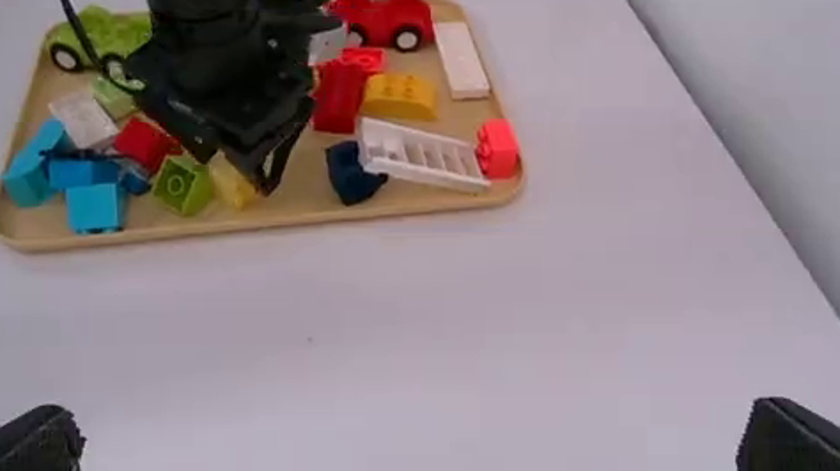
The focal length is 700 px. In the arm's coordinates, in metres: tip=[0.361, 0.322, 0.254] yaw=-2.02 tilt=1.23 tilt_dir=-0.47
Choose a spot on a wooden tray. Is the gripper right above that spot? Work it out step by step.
Wooden tray: pixel (307, 200)
Where the gripper would land: below the image
Error right in the image ≈ -0.060 m
Error up in the image ≈ 0.305 m
Image right, in the arm's axes = (cos(yaw), sin(yaw)) = (cos(-2.02), sin(-2.02)) = (-0.434, -0.901)
Image up, in the arm's axes = (-sin(yaw), cos(yaw)) = (0.901, -0.434)
Move = error right × image right + error up × image up = -0.060 × (-0.434, -0.901) + 0.305 × (0.901, -0.434) = (0.301, -0.078) m
Goal = tip + move = (0.361, 0.322) + (0.301, -0.078) = (0.662, 0.244) m
Distance to move = √(0.301² + (-0.078)²) = 0.311 m
Lined up (within 0.02 m)? 0.311 ≥ 0.02, so no
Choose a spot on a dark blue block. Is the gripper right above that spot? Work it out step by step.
Dark blue block: pixel (355, 186)
Where the gripper would land: below the image
Error right in the image ≈ -0.024 m
Error up in the image ≈ 0.299 m
Image right, in the arm's axes = (cos(yaw), sin(yaw)) = (cos(-2.02), sin(-2.02)) = (-0.434, -0.901)
Image up, in the arm's axes = (-sin(yaw), cos(yaw)) = (0.901, -0.434)
Move = error right × image right + error up × image up = -0.024 × (-0.434, -0.901) + 0.299 × (0.901, -0.434) = (0.280, -0.108) m
Goal = tip + move = (0.361, 0.322) + (0.280, -0.108) = (0.641, 0.214) m
Distance to move = √(0.280² + (-0.108)²) = 0.300 m
Lined up (within 0.02 m)? 0.300 ≥ 0.02, so no
